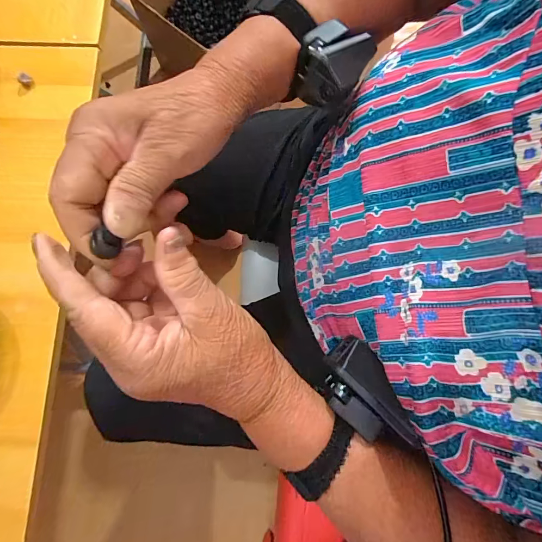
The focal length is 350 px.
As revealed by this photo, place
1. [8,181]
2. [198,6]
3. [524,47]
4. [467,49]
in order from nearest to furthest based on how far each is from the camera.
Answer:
[524,47] → [467,49] → [8,181] → [198,6]

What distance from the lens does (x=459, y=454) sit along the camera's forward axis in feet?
0.59

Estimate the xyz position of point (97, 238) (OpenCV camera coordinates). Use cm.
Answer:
(-9.3, -1.8, 19.1)

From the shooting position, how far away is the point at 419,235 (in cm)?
20.0

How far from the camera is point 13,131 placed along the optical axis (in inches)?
16.46

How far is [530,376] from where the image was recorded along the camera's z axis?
0.483 feet

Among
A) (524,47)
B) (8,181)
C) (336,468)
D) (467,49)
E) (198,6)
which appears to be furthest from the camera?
(198,6)

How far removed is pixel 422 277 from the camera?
19.5cm

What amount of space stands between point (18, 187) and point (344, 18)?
0.39 metres

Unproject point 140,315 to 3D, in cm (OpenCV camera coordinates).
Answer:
(-8.3, 2.7, 23.0)

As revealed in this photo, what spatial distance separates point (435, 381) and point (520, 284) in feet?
0.22

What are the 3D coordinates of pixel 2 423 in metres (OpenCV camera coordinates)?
(-0.276, 0.154, 0.386)

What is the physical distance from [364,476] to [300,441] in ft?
0.14

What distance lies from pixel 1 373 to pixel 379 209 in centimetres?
42.5

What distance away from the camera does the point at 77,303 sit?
179mm

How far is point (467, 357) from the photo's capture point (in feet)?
0.56

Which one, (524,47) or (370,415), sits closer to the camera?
(524,47)

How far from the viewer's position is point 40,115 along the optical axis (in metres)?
0.42

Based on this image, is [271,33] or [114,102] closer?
[114,102]

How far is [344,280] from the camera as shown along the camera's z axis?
251mm

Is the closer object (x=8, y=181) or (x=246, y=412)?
(x=246, y=412)

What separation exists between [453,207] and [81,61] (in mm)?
476

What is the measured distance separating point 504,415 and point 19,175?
1.634ft
